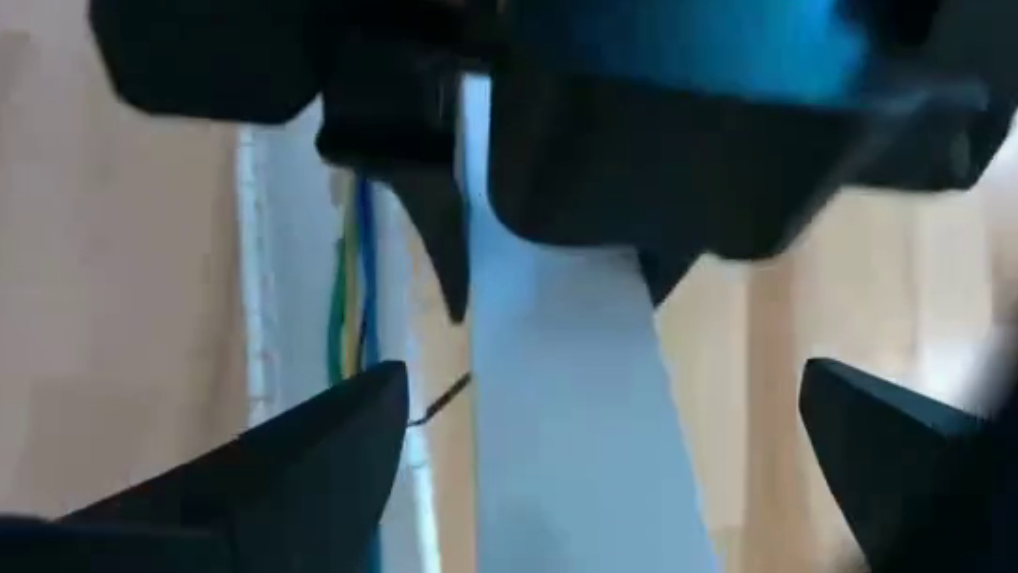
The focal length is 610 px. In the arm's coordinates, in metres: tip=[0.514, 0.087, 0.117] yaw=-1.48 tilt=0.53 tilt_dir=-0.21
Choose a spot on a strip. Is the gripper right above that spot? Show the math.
Strip: pixel (562, 470)
Where the gripper would land: (594, 393)
Offset right in the image ≈ -0.008 m
Offset up in the image ≈ -0.015 m
Image right, in the arm's axes = (cos(yaw), sin(yaw)) = (cos(-1.48), sin(-1.48)) = (0.091, -0.996)
Image up, in the arm's axes = (-sin(yaw), cos(yaw)) = (0.996, 0.091)
Move = offset right × image right + offset up × image up = -0.008 × (0.091, -0.996) + (-0.015) × (0.996, 0.091) = (-0.016, 0.007) m
Goal = tip + move = (0.514, 0.087) + (-0.016, 0.007) = (0.498, 0.094) m
Distance to move = √((-0.016)² + 0.007²) = 0.017 m
Lined up (within 0.02 m)? 0.017 < 0.02, so yes
